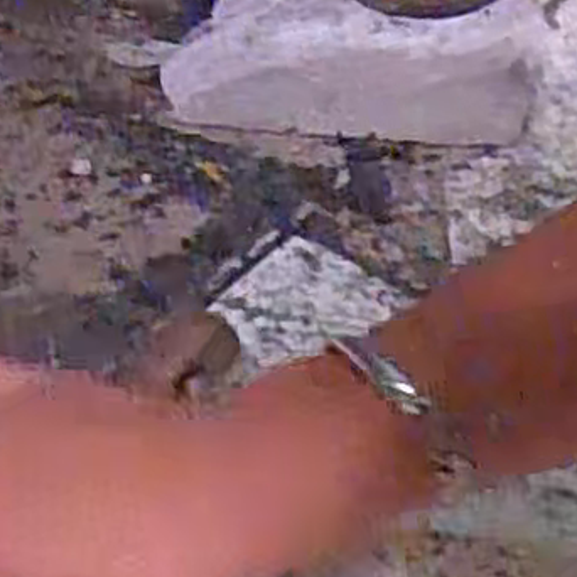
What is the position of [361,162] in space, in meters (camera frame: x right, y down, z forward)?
(0.034, -0.058, 0.556)

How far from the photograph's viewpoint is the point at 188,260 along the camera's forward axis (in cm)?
49.9

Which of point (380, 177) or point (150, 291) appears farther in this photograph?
point (380, 177)

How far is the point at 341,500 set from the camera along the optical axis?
1.098ft

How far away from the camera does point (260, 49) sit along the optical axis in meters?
0.53

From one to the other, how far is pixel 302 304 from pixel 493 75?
0.476ft

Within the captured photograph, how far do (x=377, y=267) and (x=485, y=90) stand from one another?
0.10m

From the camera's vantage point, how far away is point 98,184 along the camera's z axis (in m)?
0.52

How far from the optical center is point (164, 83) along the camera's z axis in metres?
0.58

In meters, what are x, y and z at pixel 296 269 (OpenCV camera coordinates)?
(0.003, -0.008, 0.504)

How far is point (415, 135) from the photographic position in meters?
0.57

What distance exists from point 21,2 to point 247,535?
1.200 feet

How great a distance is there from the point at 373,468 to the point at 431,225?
0.22 metres

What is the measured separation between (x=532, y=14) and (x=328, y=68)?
9.6cm

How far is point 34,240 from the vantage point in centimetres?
49.3

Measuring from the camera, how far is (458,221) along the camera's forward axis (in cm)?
53.8

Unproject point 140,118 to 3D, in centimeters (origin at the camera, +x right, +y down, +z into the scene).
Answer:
(-6.9, -7.9, 55.9)

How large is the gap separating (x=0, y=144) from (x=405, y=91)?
184mm

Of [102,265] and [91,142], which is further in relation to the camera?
[91,142]

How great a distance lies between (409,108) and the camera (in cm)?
55.4
